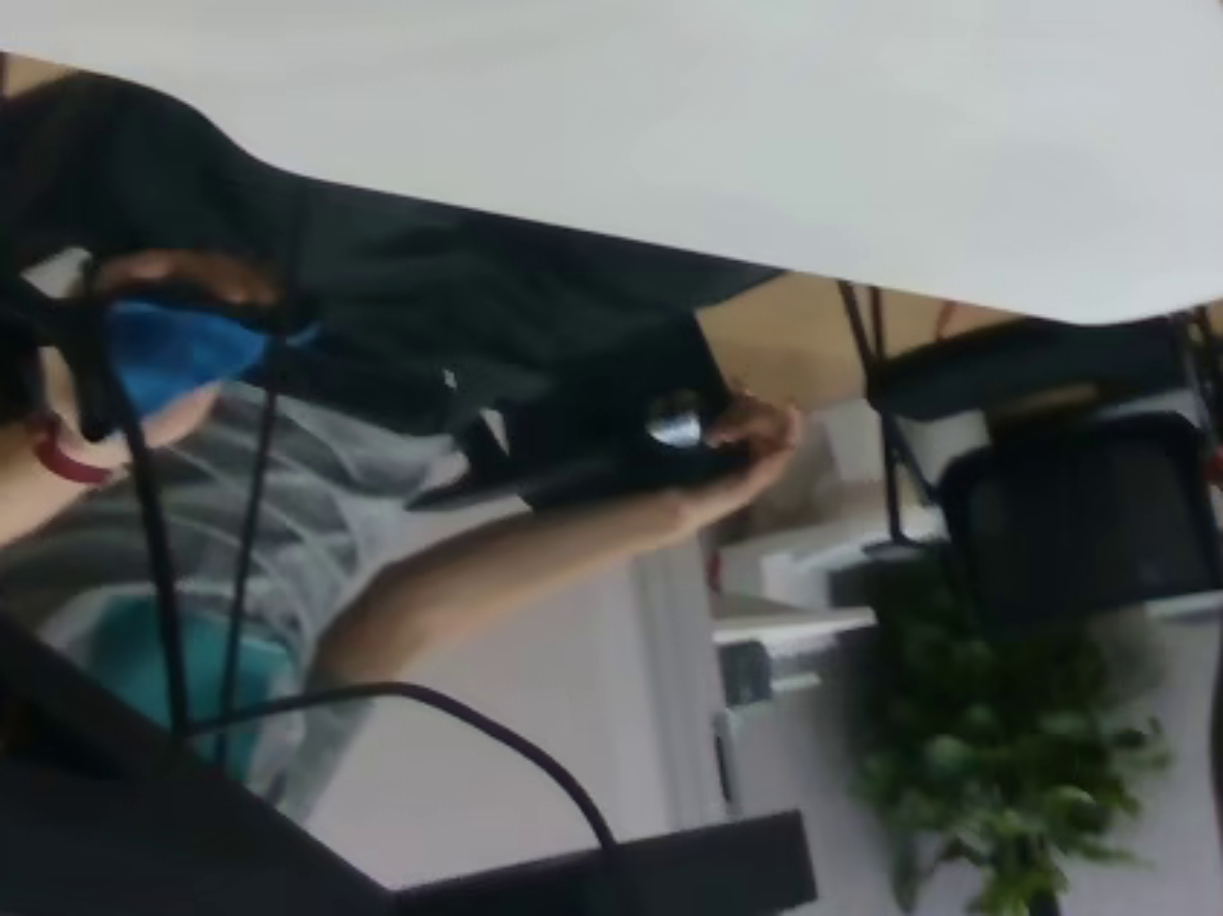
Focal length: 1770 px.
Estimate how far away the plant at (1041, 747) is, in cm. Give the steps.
Actual span ≈ 52.8 cm
Edges: (865, 729), (1164, 760)
Apparent span = √((1164 − 865)² + (760 − 729)²) = 301 px
Distance from the camera = focal length × actual span ÷ apparent span = 1770 × 52.8 ÷ 301 = 310.5 cm
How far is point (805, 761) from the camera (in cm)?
307.9
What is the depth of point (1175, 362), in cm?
223.2
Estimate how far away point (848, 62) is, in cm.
32.9
